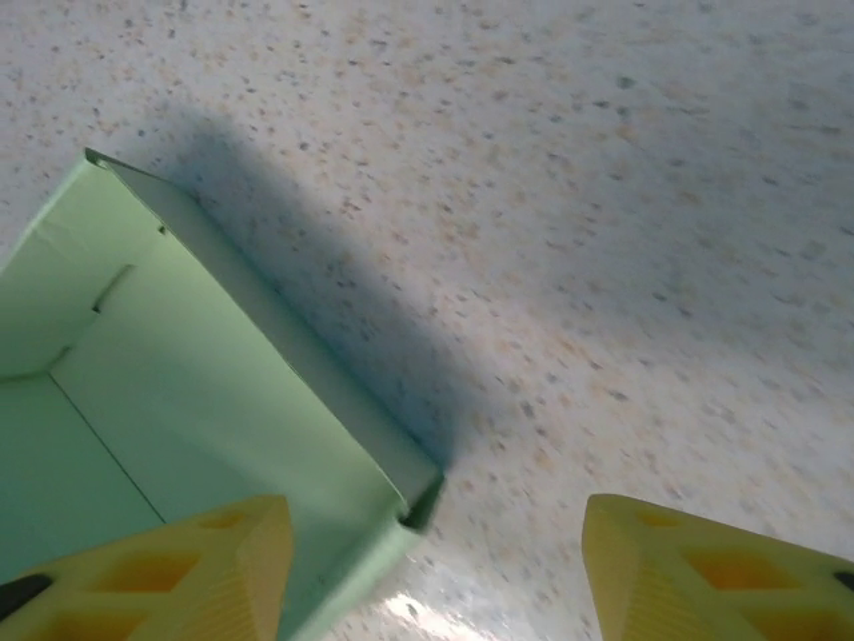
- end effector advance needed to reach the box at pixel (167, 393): 4.1 in.
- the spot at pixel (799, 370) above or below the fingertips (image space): Above.
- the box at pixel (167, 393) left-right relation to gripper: Left.
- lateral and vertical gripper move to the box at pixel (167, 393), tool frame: 4.1 in left, then 1.7 in down.
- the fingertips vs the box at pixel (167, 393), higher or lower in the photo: Lower.
